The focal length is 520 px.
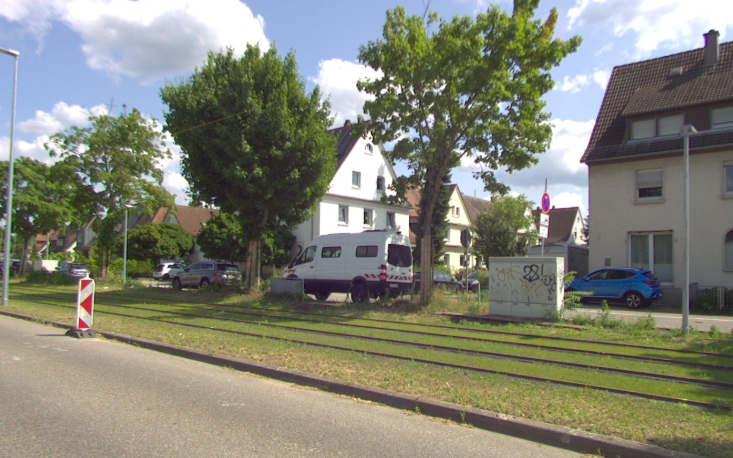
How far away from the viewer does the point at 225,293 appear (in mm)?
24665

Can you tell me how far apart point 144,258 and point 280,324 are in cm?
4057

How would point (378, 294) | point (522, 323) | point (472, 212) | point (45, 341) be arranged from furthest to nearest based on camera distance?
point (472, 212) > point (378, 294) > point (522, 323) > point (45, 341)

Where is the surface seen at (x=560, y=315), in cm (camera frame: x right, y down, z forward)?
(502, 218, 1342)

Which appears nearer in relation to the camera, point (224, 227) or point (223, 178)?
point (223, 178)

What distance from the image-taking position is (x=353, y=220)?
132 ft

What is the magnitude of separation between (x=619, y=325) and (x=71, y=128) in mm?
34981

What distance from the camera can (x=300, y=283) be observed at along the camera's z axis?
20.0 m

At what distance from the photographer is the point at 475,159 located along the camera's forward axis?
17.7 meters

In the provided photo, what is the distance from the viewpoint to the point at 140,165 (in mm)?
35719

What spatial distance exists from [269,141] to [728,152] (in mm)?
18802

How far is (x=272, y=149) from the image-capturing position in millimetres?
21443

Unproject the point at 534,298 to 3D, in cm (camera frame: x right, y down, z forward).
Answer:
(453, 181, 1403)

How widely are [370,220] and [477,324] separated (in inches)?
1123

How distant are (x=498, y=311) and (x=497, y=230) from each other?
41275mm

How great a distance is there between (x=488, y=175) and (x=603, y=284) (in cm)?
827

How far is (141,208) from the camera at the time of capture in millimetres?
36239

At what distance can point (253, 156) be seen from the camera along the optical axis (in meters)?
21.0

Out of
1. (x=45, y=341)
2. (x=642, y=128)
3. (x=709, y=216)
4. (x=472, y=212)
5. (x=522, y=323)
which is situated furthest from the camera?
(x=472, y=212)

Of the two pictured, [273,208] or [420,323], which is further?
[273,208]

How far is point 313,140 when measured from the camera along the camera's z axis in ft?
70.3

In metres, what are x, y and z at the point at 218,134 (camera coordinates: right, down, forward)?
(-6.16, -3.81, 22.07)
